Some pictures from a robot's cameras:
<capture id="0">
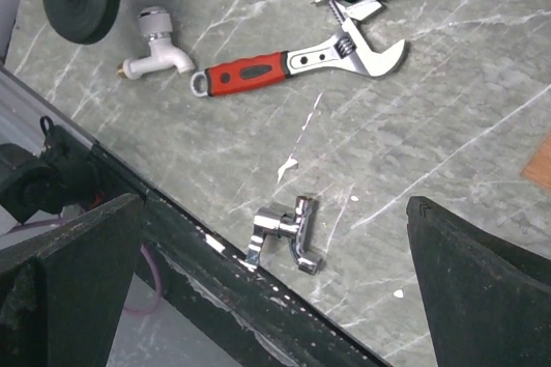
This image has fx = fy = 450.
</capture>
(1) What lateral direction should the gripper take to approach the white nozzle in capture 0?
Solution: Left
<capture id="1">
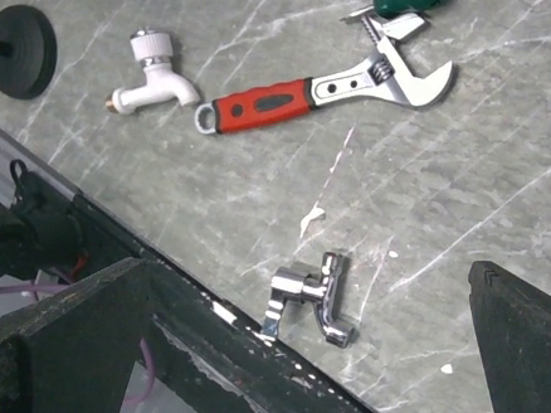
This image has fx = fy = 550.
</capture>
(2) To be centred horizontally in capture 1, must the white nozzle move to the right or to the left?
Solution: Right
